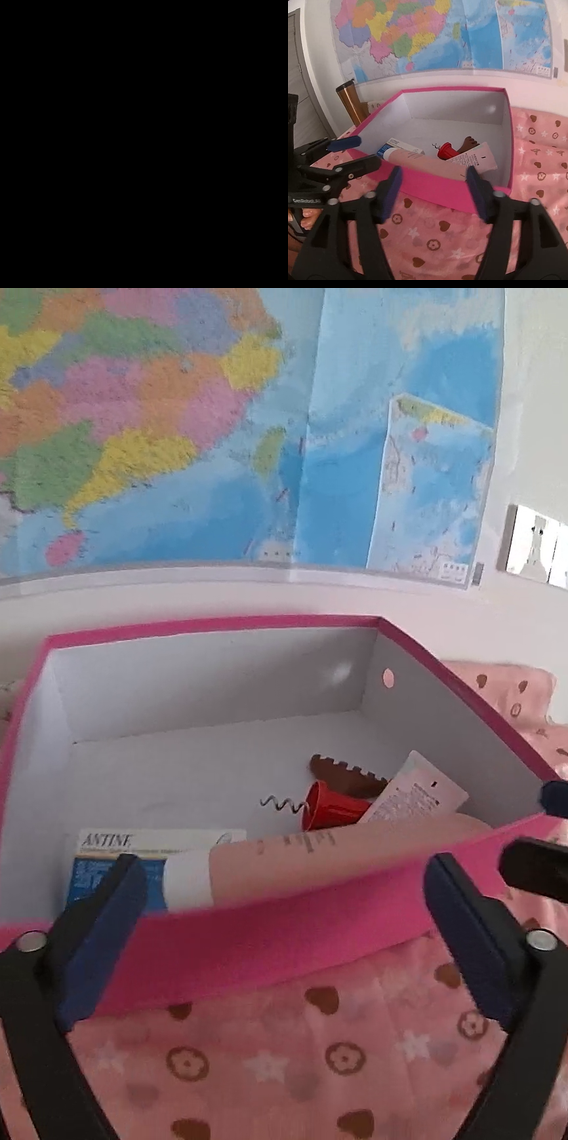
1. How far back from the lens is the box near (439, 189)? [m] No need to be exact. Just the number.
0.16
2. Is the camera more than 0.15 m away from the surface at (352, 159)? Return a boolean.
True
3. What is the depth value of the surface at (408, 242)? [m] No need to be exact. Just the number.
0.16
4. What distance separates the box near (439, 189) from the surface at (408, 242)? [m] No need to be exact. Just the number.
0.11
